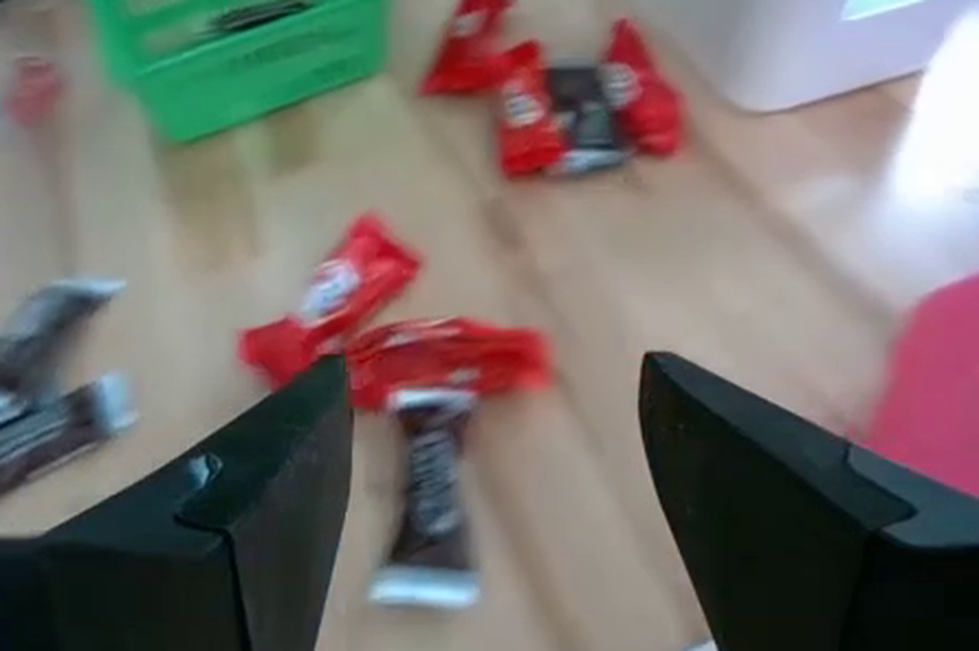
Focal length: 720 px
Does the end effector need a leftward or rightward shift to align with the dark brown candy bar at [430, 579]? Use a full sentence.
To bring the tool in line with the dark brown candy bar at [430, 579], nudge it left.
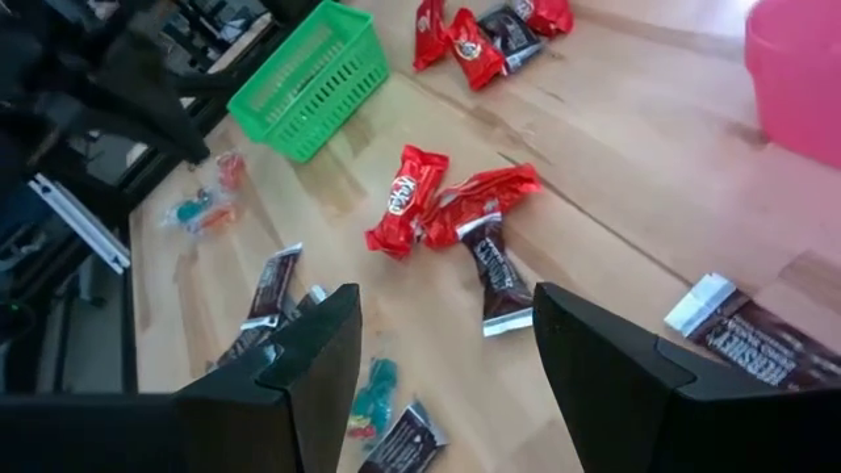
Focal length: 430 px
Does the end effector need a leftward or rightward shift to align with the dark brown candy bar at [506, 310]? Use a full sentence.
To bring the tool in line with the dark brown candy bar at [506, 310], nudge it right.
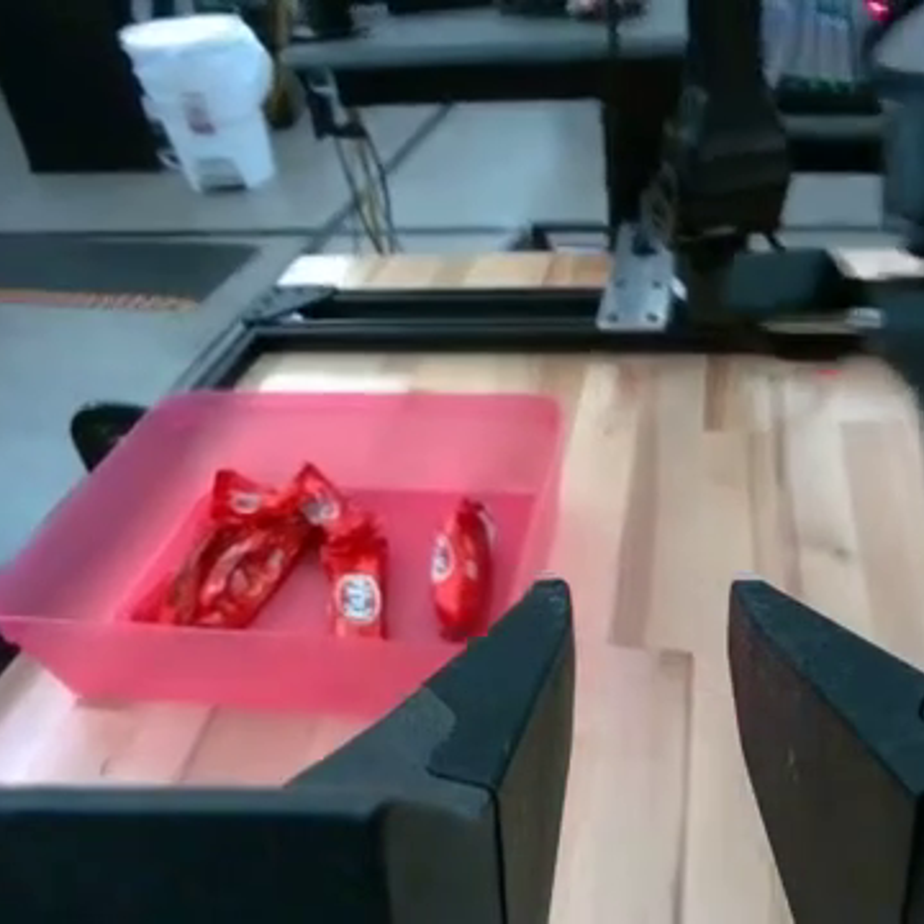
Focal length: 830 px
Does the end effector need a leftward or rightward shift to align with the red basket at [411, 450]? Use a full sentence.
To bring the tool in line with the red basket at [411, 450], nudge it left.
